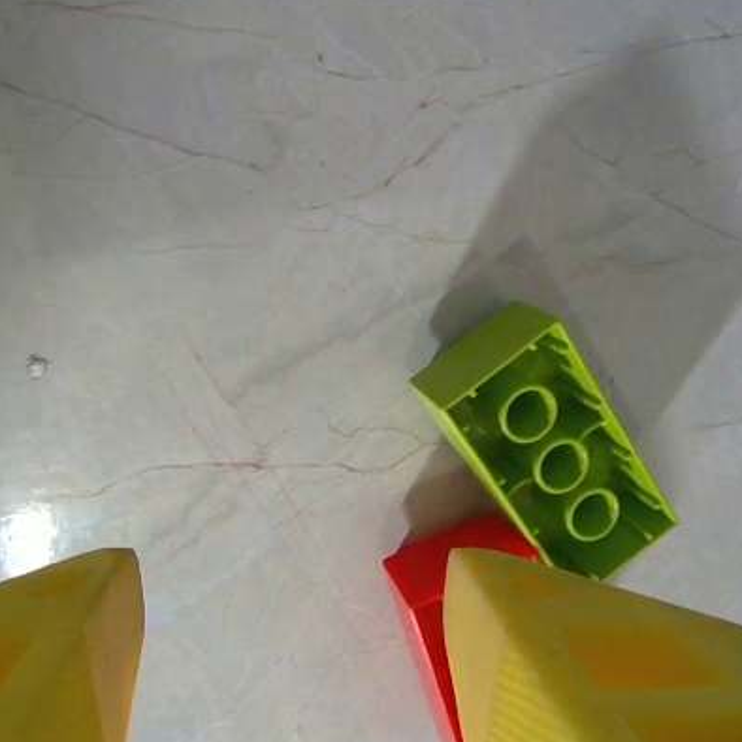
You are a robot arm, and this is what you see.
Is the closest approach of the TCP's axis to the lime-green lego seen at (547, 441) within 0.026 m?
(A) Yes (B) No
B
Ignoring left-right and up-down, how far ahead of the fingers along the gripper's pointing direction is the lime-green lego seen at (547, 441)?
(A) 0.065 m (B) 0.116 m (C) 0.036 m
A
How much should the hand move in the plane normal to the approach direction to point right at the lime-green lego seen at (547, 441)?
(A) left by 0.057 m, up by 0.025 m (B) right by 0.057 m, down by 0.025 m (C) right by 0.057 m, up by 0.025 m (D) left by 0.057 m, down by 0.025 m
B
